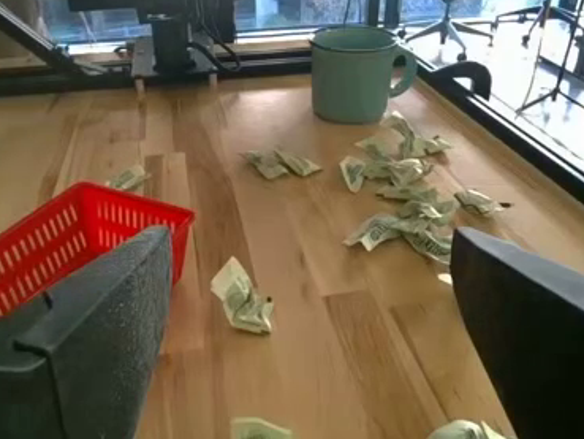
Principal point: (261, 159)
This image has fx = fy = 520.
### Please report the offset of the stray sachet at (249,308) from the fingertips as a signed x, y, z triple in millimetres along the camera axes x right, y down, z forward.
(-24, 90, 267)

